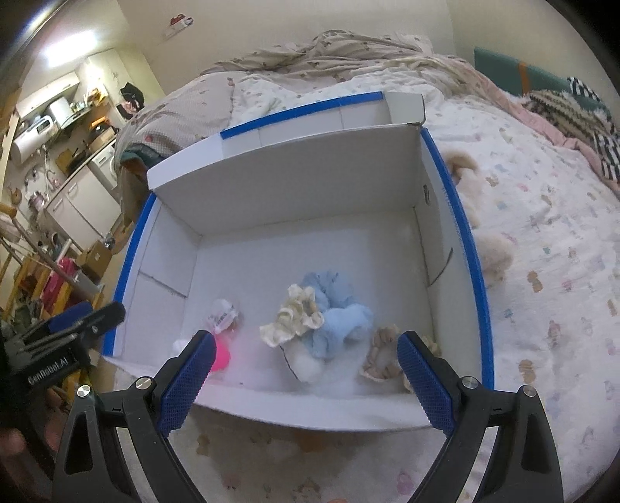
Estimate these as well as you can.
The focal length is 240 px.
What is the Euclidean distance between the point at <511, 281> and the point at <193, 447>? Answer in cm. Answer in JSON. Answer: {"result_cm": 43.4}
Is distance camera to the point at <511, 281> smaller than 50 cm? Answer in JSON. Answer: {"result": true}
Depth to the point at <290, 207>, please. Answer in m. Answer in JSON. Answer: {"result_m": 0.296}
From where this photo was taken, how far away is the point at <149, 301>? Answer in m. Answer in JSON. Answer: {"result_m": 0.251}
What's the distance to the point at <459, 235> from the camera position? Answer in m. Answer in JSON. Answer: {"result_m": 0.133}
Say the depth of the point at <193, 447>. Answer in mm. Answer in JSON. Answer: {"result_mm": 203}
